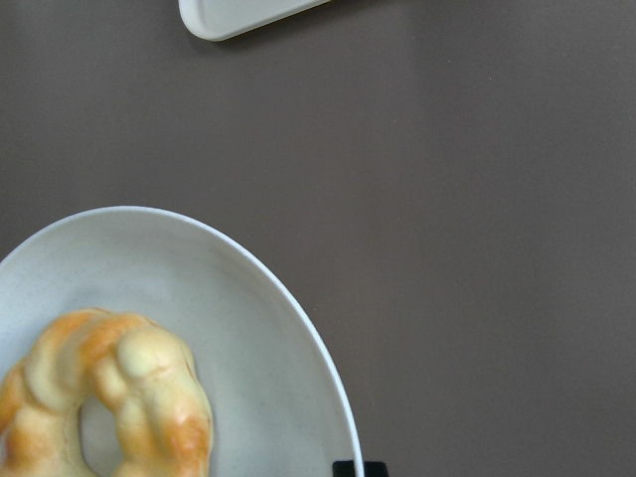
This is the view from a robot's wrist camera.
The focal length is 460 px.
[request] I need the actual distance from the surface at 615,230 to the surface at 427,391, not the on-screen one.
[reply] 14.2 cm
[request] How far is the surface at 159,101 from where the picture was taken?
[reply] 36.9 cm
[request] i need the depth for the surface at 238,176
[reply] 33.7 cm
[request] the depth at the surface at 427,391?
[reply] 28.7 cm
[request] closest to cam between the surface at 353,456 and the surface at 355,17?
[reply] the surface at 353,456
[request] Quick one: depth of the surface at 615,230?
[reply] 25.1 cm
